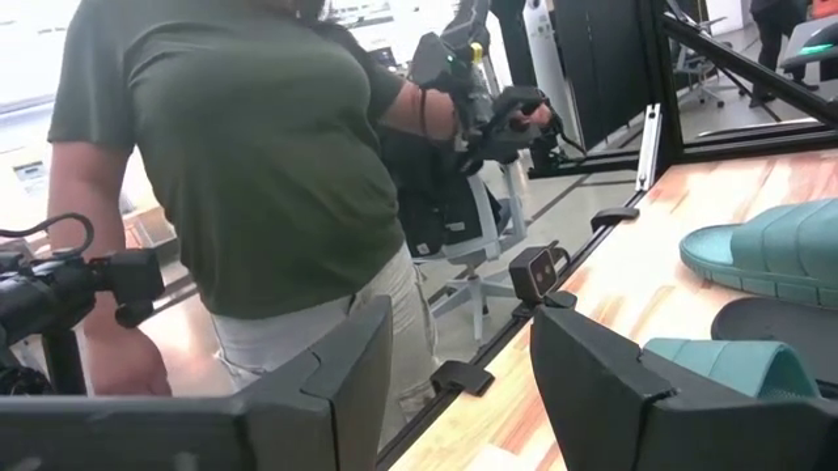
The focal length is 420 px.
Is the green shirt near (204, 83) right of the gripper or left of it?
Left, as far as I can tell.
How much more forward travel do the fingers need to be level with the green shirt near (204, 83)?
About 14.5 inches.
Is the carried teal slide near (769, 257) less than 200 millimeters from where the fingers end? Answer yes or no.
No
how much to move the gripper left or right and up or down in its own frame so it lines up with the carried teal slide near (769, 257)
It's 10.9 inches to the right and 3.1 inches down.
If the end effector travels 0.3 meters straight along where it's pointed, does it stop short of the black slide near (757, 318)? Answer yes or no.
No
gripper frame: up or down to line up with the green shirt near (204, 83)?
In the gripper frame, the vertical direction toward the green shirt near (204, 83) is up.
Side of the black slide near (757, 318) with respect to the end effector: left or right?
I'd say right.
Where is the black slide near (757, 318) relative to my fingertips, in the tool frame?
The hand-frame displacement from the fingertips to the black slide near (757, 318) is 10.3 inches to the right, 4.9 inches down and 7.8 inches forward.
